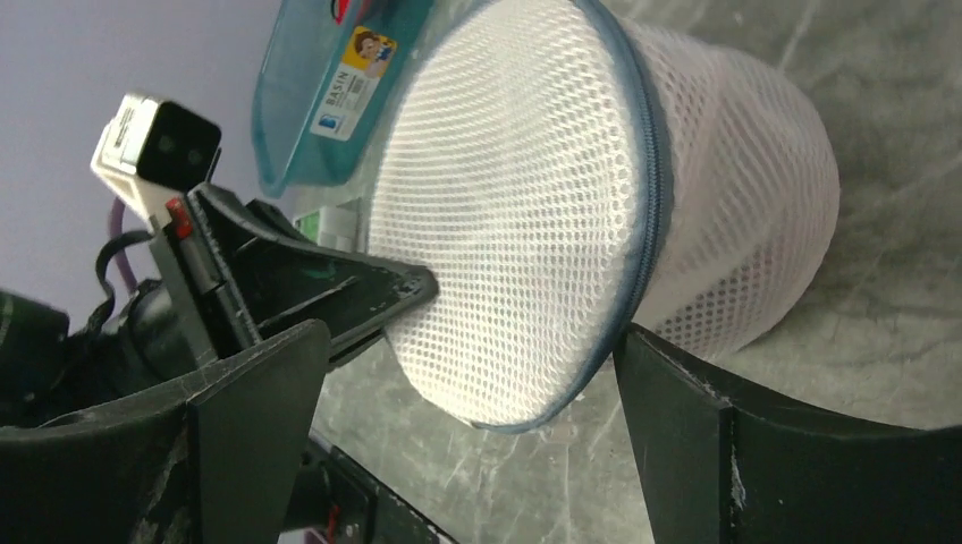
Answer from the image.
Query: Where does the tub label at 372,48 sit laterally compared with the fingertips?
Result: left 11.4 centimetres
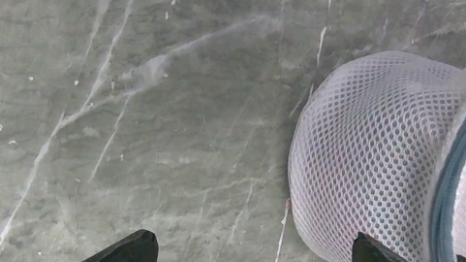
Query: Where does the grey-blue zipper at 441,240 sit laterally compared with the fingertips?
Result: right 8.4 centimetres
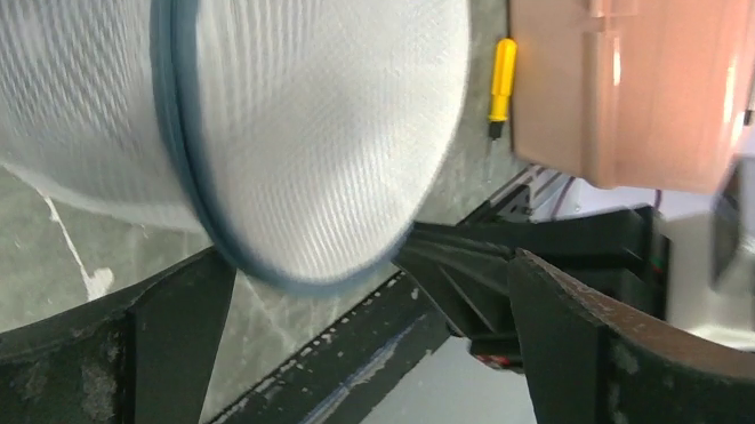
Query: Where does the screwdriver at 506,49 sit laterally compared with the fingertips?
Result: right 12.0 centimetres
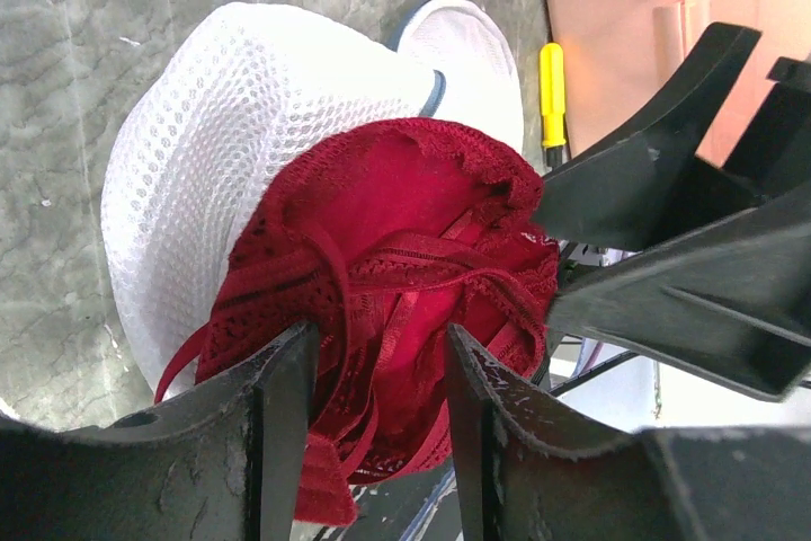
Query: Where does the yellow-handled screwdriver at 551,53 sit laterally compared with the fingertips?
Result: right 12.7 centimetres
